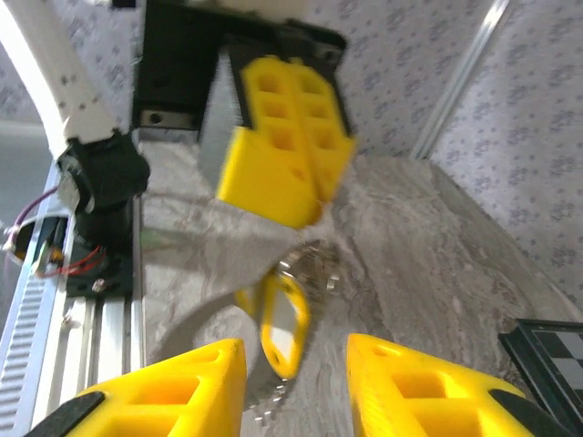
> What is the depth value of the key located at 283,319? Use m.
Close to 0.128 m.
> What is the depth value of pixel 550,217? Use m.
Close to 0.697 m.
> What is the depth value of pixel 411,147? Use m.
Close to 0.983 m.
